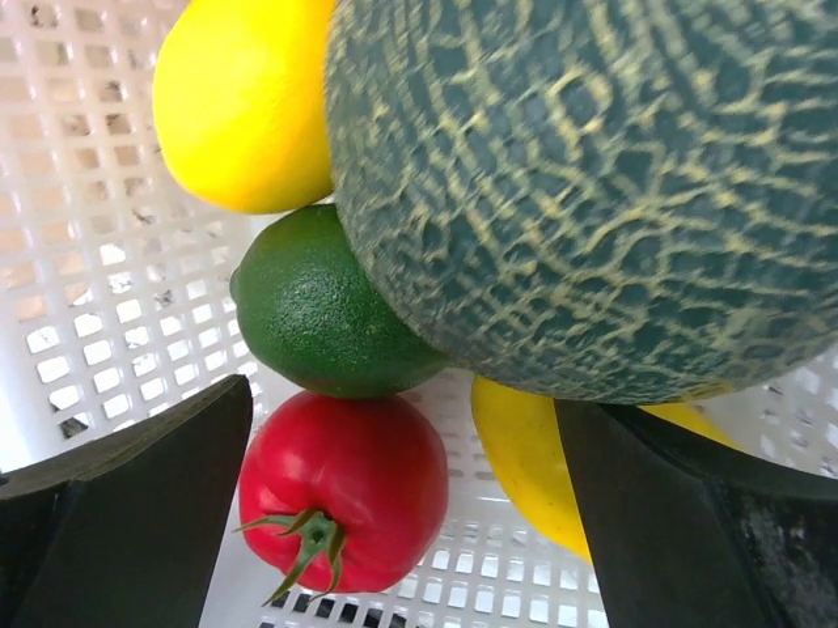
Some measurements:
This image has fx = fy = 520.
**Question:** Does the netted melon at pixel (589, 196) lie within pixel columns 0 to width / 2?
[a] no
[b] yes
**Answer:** [a]

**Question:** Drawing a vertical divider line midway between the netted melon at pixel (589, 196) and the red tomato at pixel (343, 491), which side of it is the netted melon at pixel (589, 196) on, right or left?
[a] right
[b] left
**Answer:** [a]

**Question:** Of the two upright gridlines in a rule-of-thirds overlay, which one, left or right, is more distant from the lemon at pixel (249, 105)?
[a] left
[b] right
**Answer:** [b]

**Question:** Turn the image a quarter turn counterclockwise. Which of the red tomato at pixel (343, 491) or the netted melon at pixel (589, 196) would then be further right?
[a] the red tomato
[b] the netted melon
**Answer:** [a]

